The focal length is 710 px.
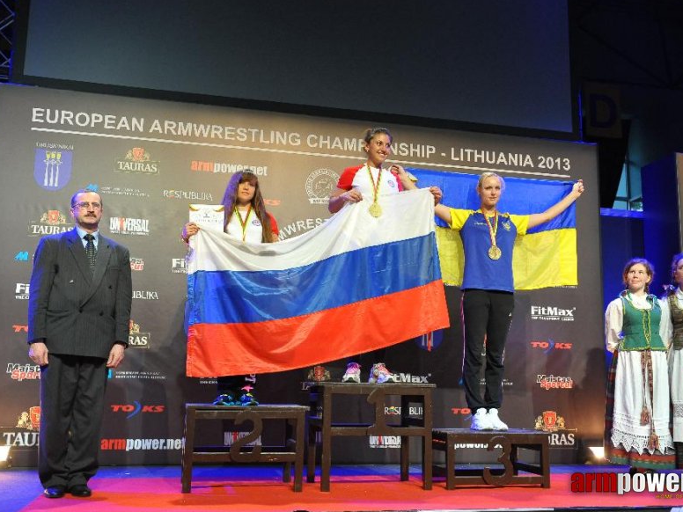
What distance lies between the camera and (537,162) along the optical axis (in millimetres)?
5931

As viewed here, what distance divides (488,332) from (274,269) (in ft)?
4.54

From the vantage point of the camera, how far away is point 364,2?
5.98 metres

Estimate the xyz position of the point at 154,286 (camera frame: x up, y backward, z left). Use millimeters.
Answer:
(-217, -5127, 1335)

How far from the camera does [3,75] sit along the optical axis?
5714 millimetres

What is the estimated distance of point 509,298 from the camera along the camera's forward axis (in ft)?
14.5

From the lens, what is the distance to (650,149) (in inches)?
368

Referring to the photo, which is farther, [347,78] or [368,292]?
[347,78]

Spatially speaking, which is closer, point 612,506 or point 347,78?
point 612,506

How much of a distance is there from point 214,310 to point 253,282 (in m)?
0.27

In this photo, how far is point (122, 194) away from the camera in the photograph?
5.14m

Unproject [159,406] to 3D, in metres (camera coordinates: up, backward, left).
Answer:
(-1.05, -4.99, 1.26)

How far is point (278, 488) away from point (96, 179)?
8.53 ft

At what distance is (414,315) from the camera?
166 inches

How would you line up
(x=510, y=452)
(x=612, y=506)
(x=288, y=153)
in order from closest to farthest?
1. (x=612, y=506)
2. (x=510, y=452)
3. (x=288, y=153)

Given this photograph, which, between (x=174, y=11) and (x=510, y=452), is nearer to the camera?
(x=510, y=452)

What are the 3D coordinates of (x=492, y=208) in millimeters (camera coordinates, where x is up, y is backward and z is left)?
(311, -4678, -996)

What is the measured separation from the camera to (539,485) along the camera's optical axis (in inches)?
164

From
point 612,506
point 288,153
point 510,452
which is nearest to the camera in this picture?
point 612,506

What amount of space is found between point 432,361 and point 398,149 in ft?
5.53

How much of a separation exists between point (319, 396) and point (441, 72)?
323cm

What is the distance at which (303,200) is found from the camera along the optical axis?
540cm

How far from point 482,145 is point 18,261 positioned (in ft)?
11.9
